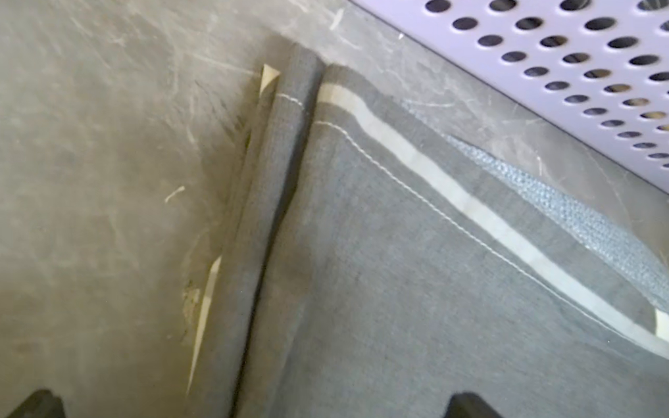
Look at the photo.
Straight-line distance, the basket seen at (571, 10) to the spot at (582, 74): 4.2cm.
The camera is separated from the basket seen at (571, 10) by 16.3cm.
The estimated depth of the spot at (361, 260) from the camera is 14.4cm.
As far as I can tell, the spot at (423, 338) is 15.8cm from the camera.
The spot at (547, 225) and the spot at (454, 248) sit about 6.6cm from each other.
